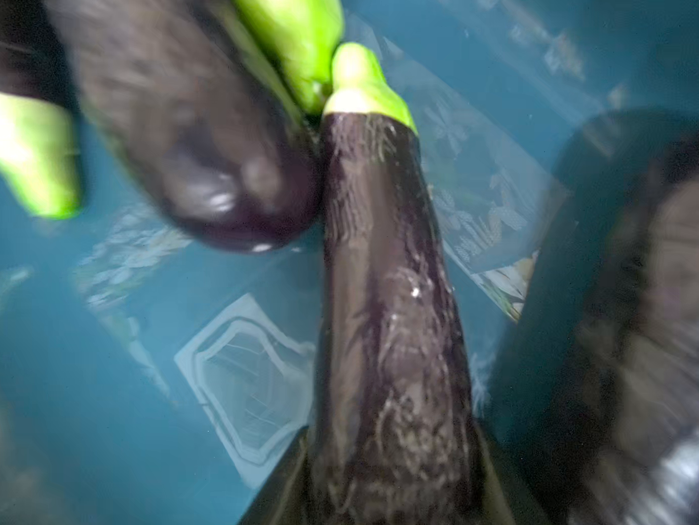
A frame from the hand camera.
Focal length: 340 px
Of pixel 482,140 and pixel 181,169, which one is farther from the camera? Pixel 482,140
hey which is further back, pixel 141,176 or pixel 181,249 Pixel 181,249
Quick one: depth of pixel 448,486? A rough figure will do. 6 centimetres
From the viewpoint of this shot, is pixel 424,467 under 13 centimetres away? Yes
